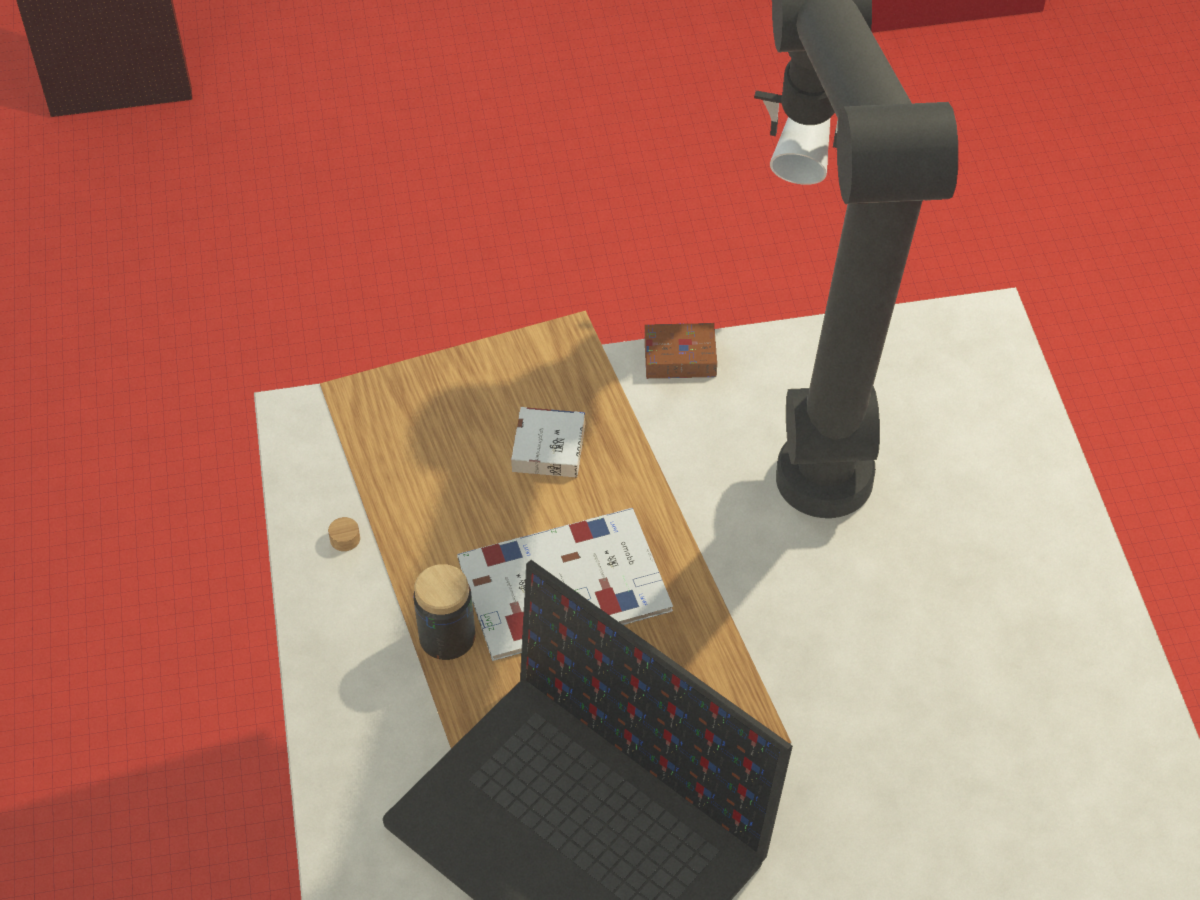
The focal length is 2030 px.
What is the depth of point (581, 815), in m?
2.20
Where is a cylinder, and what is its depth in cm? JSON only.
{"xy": [344, 534], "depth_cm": 242.0}
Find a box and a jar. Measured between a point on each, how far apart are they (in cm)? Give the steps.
Box: pixel (548, 442), depth ~ 249.4 cm
Jar: pixel (444, 612), depth ~ 225.4 cm
Gap in the image plane ~ 21.9 cm
Depth gap = 249.4 - 225.4 = 24.0 cm
Straight-line distance = sqrt(gap in the image plane**2 + depth gap**2) = sqrt(21.9**2 + 24.0**2) = 32.5 cm
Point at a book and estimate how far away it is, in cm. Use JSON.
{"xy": [577, 558], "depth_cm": 240.7}
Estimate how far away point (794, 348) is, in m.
2.62
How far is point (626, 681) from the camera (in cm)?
214.4
